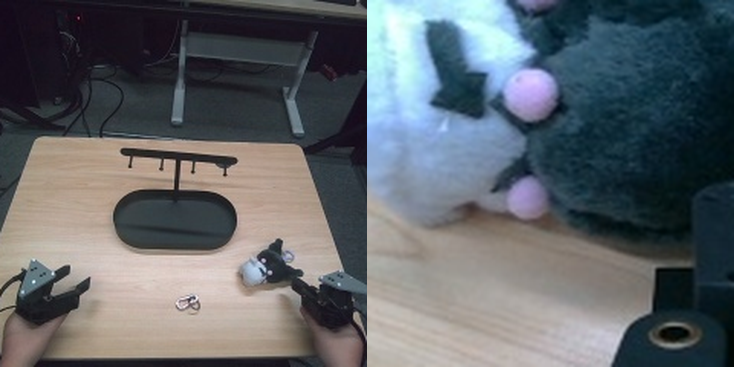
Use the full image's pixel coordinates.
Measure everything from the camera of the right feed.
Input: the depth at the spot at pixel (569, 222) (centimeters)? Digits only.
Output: 14.8
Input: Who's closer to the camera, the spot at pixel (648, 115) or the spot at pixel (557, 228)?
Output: spot at pixel (648, 115)
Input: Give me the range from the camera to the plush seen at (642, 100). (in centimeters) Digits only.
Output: 12.4
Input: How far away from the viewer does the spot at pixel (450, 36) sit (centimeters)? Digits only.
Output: 13.7
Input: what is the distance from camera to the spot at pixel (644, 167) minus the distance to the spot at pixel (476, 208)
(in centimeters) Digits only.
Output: -4.8
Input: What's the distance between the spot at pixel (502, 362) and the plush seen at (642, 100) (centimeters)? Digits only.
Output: 6.6
